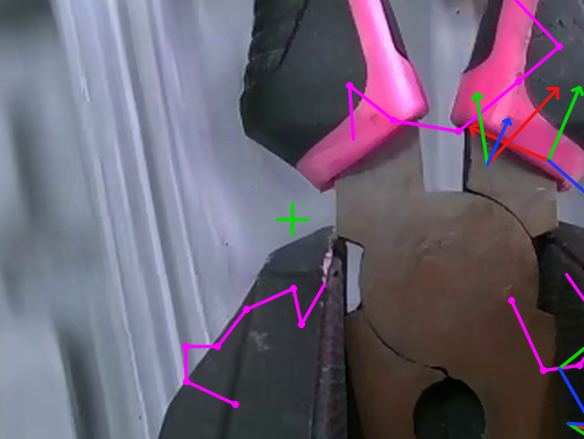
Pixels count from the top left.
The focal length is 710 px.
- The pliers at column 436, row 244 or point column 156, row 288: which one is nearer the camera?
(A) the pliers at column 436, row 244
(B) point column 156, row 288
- A
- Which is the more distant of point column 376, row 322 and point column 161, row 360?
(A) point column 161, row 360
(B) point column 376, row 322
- A
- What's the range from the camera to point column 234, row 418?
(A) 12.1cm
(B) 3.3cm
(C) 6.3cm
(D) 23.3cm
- C
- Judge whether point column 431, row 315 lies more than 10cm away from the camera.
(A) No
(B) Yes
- A
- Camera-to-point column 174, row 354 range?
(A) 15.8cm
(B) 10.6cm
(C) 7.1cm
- A
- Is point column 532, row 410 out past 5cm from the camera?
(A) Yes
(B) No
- A
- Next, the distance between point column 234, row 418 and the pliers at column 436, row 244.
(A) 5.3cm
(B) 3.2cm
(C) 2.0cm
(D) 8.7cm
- B
